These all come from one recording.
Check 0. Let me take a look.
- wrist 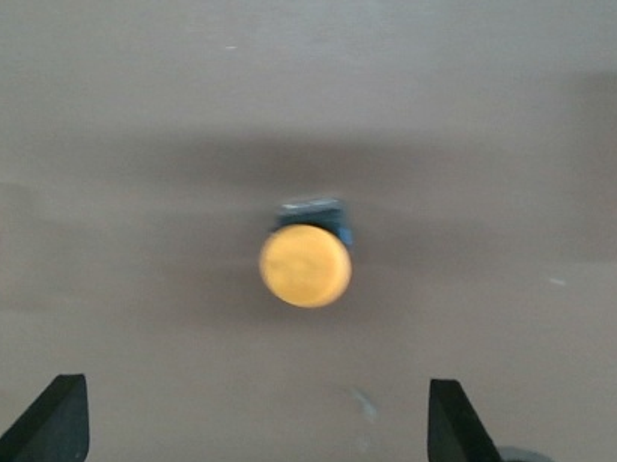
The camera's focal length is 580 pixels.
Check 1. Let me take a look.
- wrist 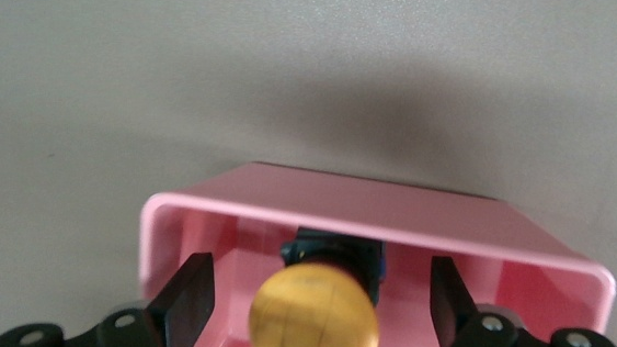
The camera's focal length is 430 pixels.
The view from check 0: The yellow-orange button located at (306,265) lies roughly 11cm from the fingertips.
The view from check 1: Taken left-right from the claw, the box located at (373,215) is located 2cm right.
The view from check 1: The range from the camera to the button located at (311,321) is 12cm.
